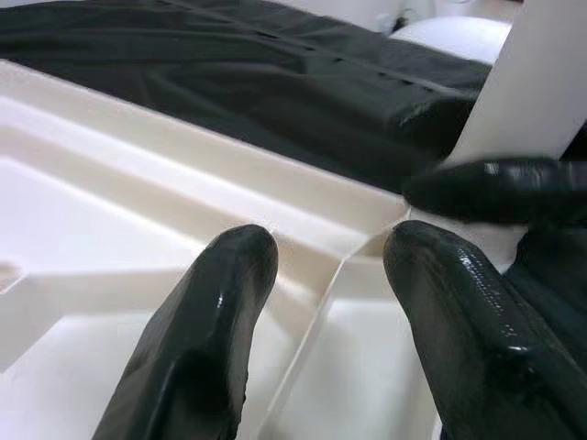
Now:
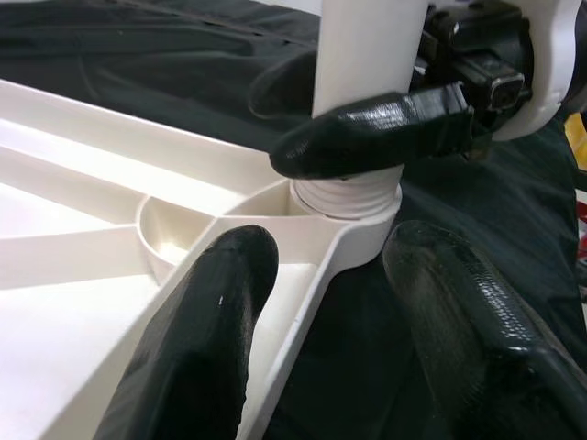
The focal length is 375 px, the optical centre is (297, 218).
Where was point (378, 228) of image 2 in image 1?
hidden
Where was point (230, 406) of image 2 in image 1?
on the gripper
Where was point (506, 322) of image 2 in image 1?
on the gripper
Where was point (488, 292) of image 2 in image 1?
on the gripper
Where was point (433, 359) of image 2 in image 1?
on the gripper
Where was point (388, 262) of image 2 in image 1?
on the gripper
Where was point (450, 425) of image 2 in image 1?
on the gripper
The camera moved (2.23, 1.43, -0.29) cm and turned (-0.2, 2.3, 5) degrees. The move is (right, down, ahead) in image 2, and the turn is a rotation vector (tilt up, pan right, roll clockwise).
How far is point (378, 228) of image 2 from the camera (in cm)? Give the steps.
Same point in image 1: hidden, so can't triangulate
Depth by eye ≈ 15.1 cm
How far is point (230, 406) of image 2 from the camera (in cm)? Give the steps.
Same point in image 1: it moves with the camera, so can't triangulate
Depth by eye ≈ 6.3 cm
